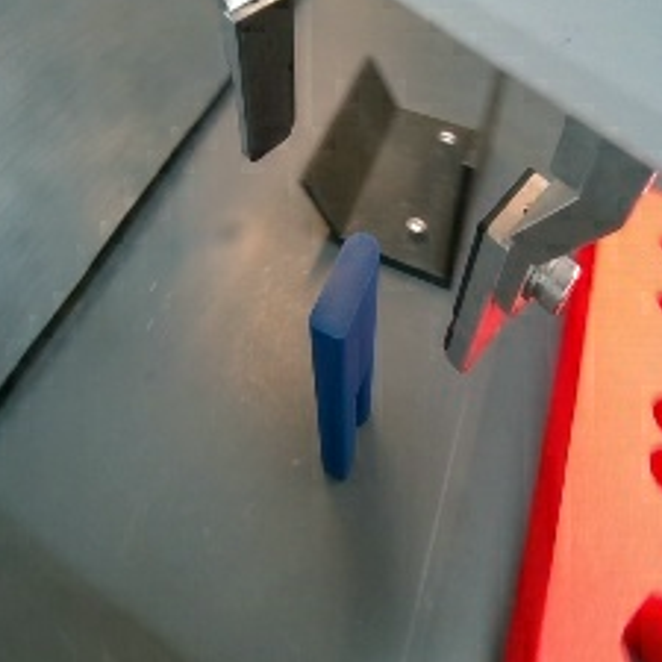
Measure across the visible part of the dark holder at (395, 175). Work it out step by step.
Real size: about 9.9 cm
Edges: (328, 136), (460, 207)
Apparent size = sqrt((460 - 328)^2 + (207 - 136)^2) = 150 px
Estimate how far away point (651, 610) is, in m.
0.168
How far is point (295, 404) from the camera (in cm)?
26.5
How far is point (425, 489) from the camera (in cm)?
23.9
